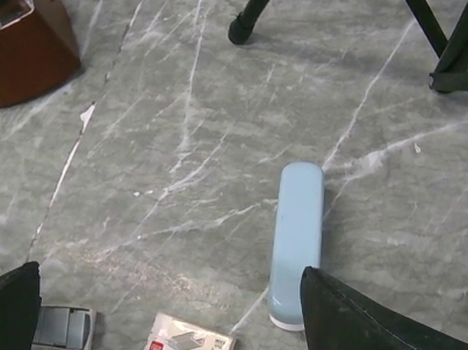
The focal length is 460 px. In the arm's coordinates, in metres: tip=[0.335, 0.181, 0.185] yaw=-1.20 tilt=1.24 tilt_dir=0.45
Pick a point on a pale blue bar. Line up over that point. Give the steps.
Pale blue bar: pixel (297, 242)
Where the gripper would land: (242, 336)
Error right in the image ≈ 0.041 m
Error up in the image ≈ 0.048 m
Image right, in the arm's axes = (cos(yaw), sin(yaw)) = (cos(-1.20), sin(-1.20)) = (0.362, -0.932)
Image up, in the arm's axes = (-sin(yaw), cos(yaw)) = (0.932, 0.362)
Move = error right × image right + error up × image up = 0.041 × (0.362, -0.932) + 0.048 × (0.932, 0.362) = (0.060, -0.021) m
Target = tip + move = (0.335, 0.181) + (0.060, -0.021) = (0.395, 0.160) m
Distance to move = √(0.060² + (-0.021)²) = 0.064 m
Already lined up (within 0.02 m)? 0.064 ≥ 0.02, so no
